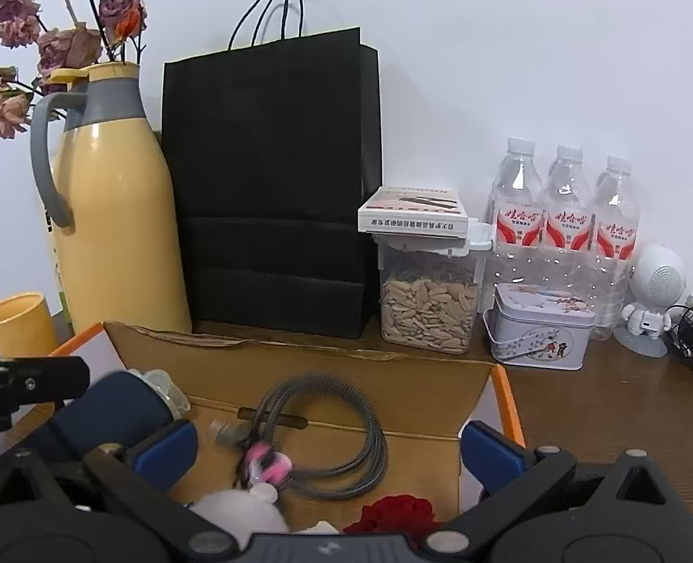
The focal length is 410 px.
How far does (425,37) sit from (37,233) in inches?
32.44

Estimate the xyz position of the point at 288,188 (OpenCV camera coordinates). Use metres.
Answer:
(-0.059, -0.097, 0.413)

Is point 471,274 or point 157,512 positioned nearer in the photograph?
point 157,512

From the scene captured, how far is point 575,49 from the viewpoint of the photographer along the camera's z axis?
37.8cm

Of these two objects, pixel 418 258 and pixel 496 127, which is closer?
pixel 418 258

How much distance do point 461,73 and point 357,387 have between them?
384mm

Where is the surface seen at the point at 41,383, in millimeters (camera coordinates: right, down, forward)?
(-114, 35, 116)

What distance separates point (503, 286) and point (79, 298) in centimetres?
44.3

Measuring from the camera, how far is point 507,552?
0.156ft

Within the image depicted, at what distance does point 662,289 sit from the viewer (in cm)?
37.7

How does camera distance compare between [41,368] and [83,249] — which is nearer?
[41,368]

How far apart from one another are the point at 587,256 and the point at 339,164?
0.29m

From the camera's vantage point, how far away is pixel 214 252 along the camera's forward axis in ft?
1.50

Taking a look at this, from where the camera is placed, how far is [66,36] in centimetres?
30.9

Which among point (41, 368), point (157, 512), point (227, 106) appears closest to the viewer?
point (157, 512)

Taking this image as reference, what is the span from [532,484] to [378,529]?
0.13 metres

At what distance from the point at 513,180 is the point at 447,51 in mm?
176

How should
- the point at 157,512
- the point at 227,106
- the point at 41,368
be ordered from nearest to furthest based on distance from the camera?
the point at 157,512 < the point at 41,368 < the point at 227,106

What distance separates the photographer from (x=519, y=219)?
0.42m

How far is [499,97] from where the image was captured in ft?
1.40

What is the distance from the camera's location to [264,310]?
1.504ft

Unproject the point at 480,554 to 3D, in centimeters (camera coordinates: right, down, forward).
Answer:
(2.3, 4.3, 5.2)

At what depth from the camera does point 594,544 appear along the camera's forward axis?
0.04 meters
